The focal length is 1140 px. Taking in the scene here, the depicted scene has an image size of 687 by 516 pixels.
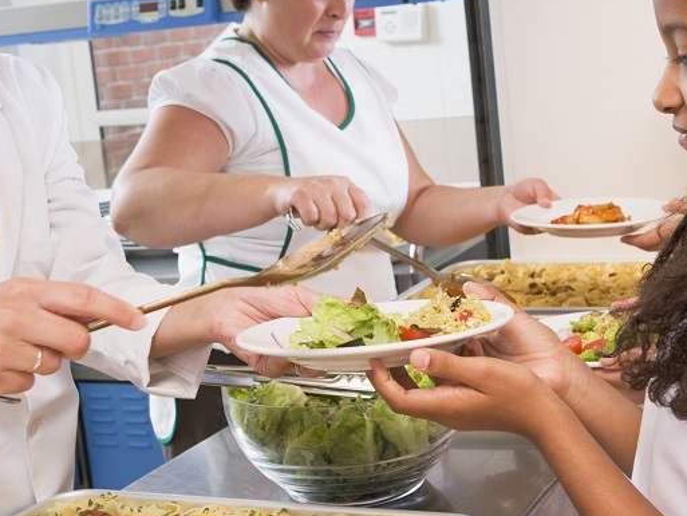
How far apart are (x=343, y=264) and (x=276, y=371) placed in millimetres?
1048

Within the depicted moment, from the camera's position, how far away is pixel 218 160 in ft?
7.80

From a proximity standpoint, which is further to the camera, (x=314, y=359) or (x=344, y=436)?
(x=344, y=436)

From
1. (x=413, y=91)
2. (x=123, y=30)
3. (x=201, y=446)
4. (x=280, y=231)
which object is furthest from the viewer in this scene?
(x=413, y=91)

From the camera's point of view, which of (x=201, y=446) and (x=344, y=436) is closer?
(x=344, y=436)

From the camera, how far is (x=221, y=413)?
2.48m

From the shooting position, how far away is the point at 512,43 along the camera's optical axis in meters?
3.55

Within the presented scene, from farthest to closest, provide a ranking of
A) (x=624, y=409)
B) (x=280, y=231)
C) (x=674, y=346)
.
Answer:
(x=280, y=231)
(x=624, y=409)
(x=674, y=346)

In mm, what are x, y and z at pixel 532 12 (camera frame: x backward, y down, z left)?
(-3498, -755, -582)

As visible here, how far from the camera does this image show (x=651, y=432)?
1205mm

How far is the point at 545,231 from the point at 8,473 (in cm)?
120

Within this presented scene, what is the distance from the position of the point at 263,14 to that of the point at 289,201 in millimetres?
588

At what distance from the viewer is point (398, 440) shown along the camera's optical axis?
1493mm

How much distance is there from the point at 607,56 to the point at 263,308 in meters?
2.13

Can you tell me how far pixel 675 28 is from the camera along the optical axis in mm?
1114

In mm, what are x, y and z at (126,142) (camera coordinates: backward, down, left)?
(-5150, -516, 970)

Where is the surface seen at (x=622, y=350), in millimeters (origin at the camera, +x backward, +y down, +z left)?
(-1234, 100, -303)

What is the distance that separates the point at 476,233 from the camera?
2682 mm

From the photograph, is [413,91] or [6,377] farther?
[413,91]

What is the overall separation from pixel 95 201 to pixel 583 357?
0.82 m

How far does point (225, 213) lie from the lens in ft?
7.10

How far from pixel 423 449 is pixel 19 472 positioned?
1.81 ft

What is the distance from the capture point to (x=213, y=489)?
1643mm
